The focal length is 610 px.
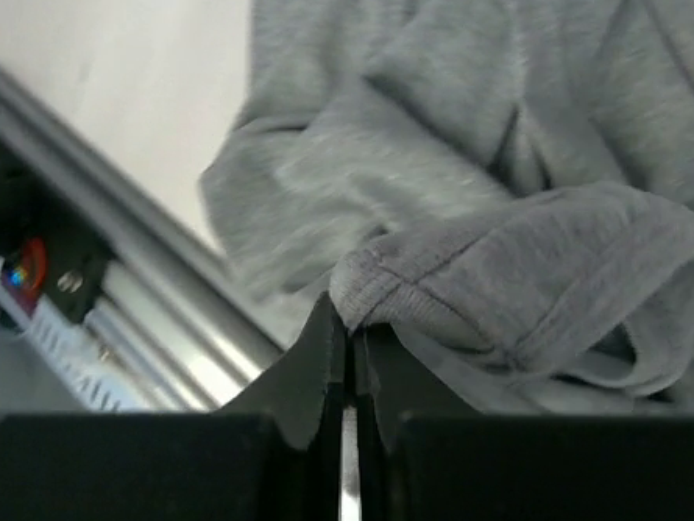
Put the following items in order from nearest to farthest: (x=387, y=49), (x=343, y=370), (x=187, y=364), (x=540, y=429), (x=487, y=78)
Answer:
(x=540, y=429) < (x=343, y=370) < (x=487, y=78) < (x=387, y=49) < (x=187, y=364)

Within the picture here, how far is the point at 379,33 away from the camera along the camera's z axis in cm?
28.1

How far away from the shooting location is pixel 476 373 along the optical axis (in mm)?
124

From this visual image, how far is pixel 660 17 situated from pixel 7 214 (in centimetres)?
40.9

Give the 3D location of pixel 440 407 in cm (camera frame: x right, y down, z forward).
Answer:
(1.3, 2.0, 8.3)

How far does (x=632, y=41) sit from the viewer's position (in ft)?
0.732

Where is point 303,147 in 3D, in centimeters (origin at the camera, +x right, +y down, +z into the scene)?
(-2.0, -5.1, 27.3)

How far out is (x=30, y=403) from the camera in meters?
0.485

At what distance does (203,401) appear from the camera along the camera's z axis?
378 mm

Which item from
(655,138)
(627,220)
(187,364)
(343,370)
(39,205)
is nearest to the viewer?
(343,370)

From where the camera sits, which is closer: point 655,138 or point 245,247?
point 655,138

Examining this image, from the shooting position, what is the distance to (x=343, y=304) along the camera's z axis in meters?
0.120

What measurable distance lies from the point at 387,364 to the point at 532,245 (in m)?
0.054

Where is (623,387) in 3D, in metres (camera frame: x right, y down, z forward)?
(0.076, 0.035, 0.168)

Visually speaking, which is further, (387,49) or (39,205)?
(39,205)

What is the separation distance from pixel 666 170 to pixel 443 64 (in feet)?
0.316

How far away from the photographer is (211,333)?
367 millimetres

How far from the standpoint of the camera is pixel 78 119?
0.415m

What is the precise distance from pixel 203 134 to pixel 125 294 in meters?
0.126

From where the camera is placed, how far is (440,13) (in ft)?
0.810

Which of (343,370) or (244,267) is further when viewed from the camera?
(244,267)

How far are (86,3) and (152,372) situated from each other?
24.7 centimetres

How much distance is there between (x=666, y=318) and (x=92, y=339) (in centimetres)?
37.1
